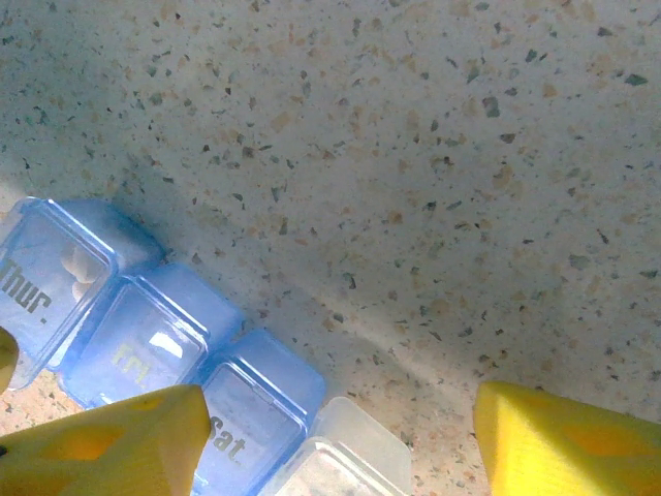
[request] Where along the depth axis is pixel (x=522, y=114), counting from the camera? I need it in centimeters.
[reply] 8.8 centimeters
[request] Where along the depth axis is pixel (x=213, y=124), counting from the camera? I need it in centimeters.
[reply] 10.4 centimeters
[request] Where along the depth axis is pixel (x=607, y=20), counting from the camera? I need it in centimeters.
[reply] 8.2 centimeters
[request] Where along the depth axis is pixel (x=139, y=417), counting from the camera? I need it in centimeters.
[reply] 7.2 centimeters
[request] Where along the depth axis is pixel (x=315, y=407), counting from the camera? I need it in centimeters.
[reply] 9.6 centimeters
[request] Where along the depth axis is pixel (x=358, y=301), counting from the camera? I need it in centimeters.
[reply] 10.4 centimeters
